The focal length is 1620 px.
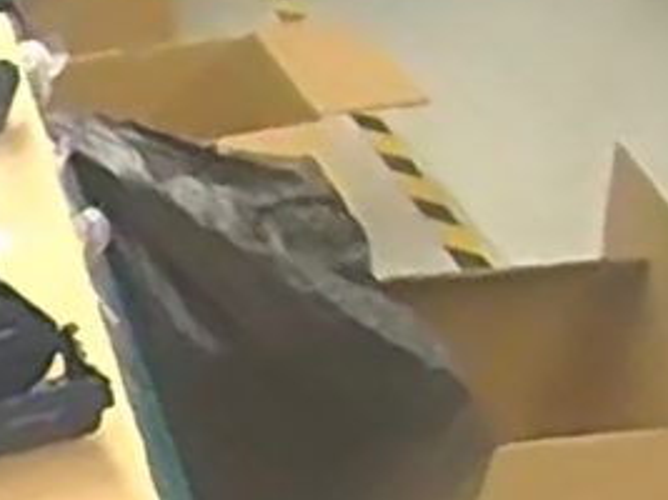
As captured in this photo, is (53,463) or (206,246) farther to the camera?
(206,246)

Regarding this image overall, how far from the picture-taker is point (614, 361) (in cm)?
159.0

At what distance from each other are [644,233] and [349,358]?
2.365ft

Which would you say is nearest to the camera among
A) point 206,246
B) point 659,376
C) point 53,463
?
point 53,463

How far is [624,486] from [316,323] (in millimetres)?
408

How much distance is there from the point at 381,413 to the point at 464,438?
0.051 metres

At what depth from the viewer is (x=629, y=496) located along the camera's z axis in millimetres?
1245

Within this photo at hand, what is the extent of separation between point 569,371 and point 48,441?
41.65 inches

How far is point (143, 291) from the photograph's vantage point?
97.4 centimetres

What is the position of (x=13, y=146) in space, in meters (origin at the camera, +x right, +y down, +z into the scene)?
(-0.152, -0.051, 0.769)

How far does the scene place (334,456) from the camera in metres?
0.996

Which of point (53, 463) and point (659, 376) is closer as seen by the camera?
point (53, 463)

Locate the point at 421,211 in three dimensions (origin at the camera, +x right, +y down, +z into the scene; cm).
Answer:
(11.9, -5.3, 232.8)

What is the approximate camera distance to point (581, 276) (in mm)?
1619

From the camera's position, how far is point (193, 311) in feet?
3.139

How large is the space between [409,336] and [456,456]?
0.087 meters

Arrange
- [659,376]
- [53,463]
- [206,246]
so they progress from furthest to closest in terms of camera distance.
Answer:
1. [659,376]
2. [206,246]
3. [53,463]

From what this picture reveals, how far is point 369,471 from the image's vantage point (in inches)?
39.39

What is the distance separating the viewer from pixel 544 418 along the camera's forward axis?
5.095 ft

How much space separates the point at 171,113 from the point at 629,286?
0.703 meters

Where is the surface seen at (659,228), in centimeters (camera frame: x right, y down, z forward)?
(29.5, -1.8, 157.8)

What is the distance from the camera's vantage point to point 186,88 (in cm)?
207.1
